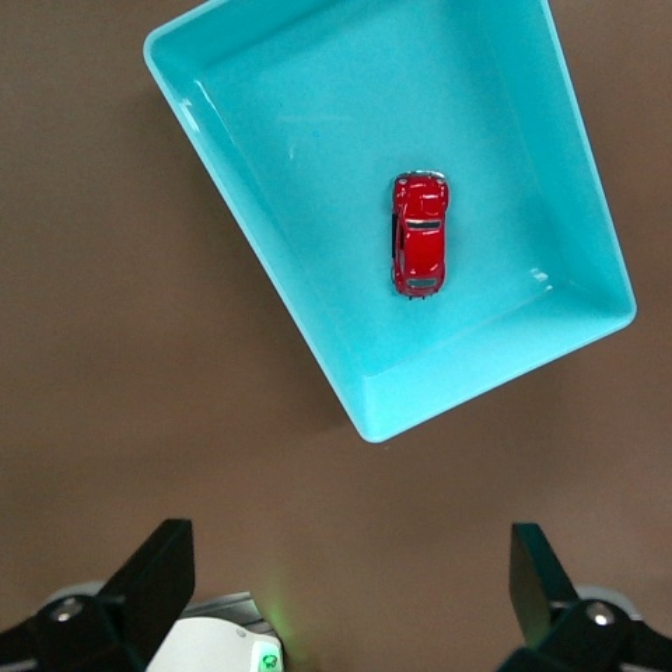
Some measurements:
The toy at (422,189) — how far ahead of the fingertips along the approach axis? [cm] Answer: 28.2 centimeters in the pointing direction.
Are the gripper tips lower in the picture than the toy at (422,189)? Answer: Yes.
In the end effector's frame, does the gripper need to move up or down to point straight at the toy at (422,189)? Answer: The gripper should go up.
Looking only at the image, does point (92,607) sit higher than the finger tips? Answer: No.
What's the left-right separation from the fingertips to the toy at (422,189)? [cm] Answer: Around 3.7 centimeters right.
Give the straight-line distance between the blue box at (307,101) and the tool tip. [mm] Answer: Approximately 368 millimeters.
